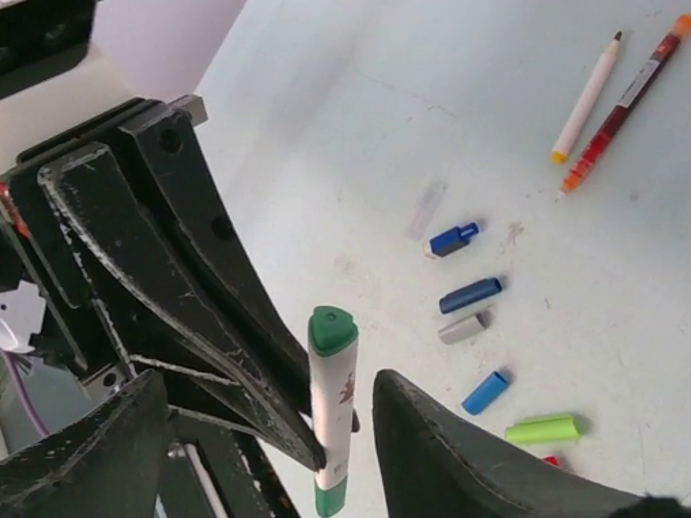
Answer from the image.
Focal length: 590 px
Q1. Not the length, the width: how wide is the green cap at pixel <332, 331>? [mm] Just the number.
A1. 12

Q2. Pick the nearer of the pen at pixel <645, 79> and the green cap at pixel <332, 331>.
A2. green cap

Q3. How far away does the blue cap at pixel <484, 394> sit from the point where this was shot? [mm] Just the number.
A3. 368

